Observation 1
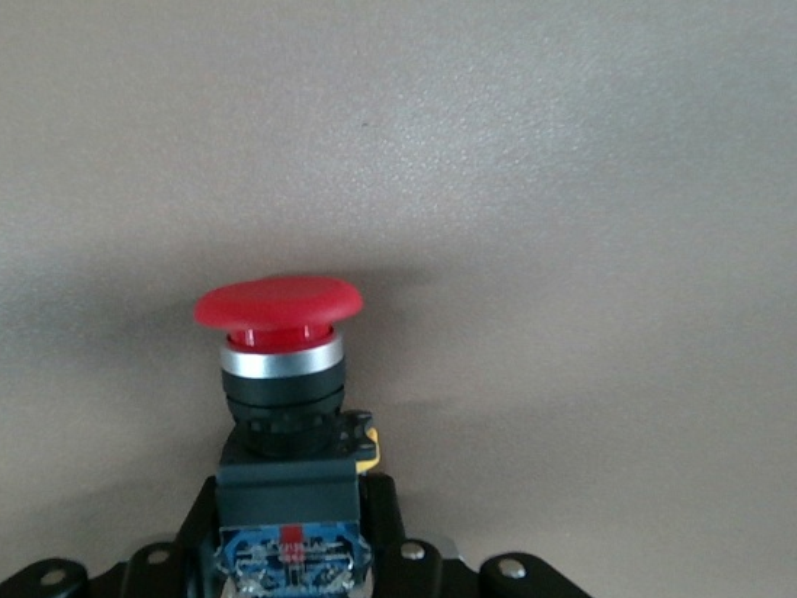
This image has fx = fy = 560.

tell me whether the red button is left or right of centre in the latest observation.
left
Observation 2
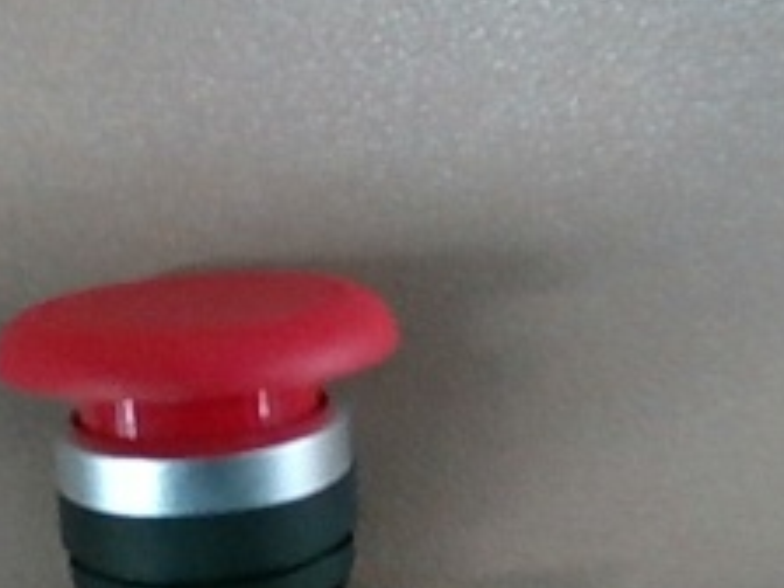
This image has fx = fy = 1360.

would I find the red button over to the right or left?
left
